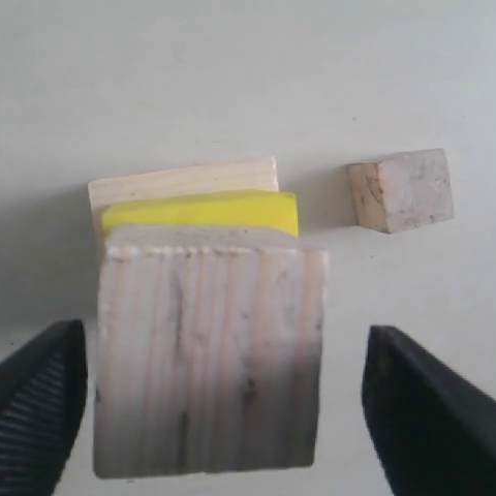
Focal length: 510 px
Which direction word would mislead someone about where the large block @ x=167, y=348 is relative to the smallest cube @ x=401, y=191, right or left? right
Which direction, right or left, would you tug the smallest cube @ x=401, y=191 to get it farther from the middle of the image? right
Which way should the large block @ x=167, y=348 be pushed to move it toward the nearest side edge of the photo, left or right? left
